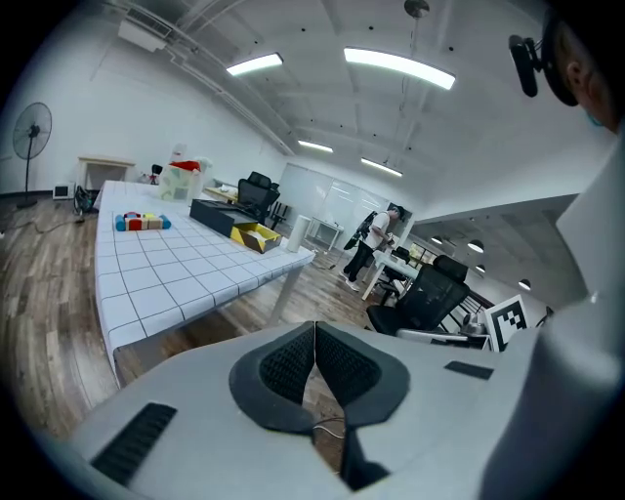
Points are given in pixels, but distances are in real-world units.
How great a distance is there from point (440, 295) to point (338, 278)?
1842mm

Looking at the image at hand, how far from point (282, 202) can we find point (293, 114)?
10.584 ft

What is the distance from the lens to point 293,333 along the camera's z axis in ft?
0.282

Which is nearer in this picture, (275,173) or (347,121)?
(347,121)

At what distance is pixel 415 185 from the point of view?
4.228m

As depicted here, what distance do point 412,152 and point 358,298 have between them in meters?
4.262

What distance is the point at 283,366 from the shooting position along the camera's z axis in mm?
68

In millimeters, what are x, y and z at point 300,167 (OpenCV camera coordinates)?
(-524, -3311, 5450)

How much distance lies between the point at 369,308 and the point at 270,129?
539.0 cm

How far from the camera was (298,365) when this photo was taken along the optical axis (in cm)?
7.9

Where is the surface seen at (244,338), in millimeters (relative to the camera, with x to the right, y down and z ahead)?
(-41, 53, 76)

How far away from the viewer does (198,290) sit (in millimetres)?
245

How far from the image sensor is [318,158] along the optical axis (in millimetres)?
5203

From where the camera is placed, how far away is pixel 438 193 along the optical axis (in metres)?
3.469

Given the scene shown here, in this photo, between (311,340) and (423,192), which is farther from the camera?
(423,192)

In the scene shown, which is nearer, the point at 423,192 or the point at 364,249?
the point at 364,249

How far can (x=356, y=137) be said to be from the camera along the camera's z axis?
377.6 centimetres

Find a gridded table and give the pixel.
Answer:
(167, 272)
